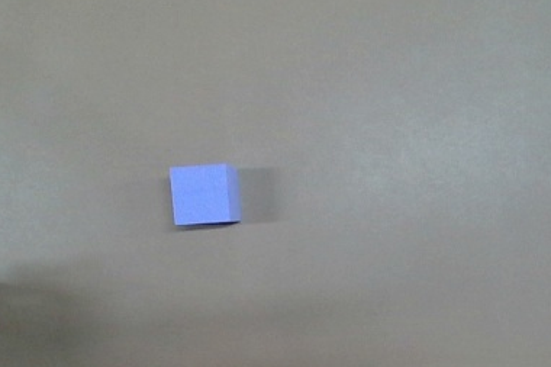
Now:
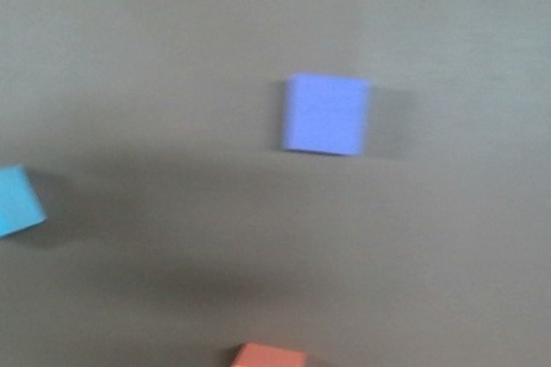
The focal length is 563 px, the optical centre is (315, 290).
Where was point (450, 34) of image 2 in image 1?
[290, 119]
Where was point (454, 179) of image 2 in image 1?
[320, 229]
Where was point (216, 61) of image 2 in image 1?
[117, 171]
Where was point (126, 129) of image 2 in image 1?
[54, 235]
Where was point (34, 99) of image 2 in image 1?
out of view
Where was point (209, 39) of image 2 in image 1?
[109, 155]
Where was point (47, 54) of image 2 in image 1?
out of view
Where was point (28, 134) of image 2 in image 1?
out of view
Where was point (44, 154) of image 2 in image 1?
out of view
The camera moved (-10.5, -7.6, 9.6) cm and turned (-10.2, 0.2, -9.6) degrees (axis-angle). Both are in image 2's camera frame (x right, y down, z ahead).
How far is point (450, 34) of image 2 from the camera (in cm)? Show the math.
Same point in image 1: (290, 119)
Lens distortion: small
With the camera's turn undone = (290, 119) rotated by (10.2, -0.2, 9.6) degrees = (326, 0)
Parallax in x = 326 − 450 = -124 px
Pixels from centre = 326 − 315 = 11 px
Depth = (focal length × move right − pixels from centre × move ahead) / parallax = (563 × (-10.5) − 11 × 9.6) / (-124) = (-5911.5 − 105.6) / (-124) = -6017.1 / (-124) = 48.5 cm
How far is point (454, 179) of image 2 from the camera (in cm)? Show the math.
Same point in image 1: (320, 229)
Lens distortion: small
With the camera's turn undone = (320, 229) rotated by (10.2, -0.2, 9.6) degrees = (337, 127)
Parallax in x = 337 − 454 = -117 px
Pixels from centre = 337 − 315 = 22 px
Depth = (focal length × move right − pixels from centre × move ahead) / parallax = (563 × (-10.5) − 22 × 9.6) / (-117) = (-5911.5 − 211.2) / (-117) = -6122.7 / (-117) = 52.3 cm
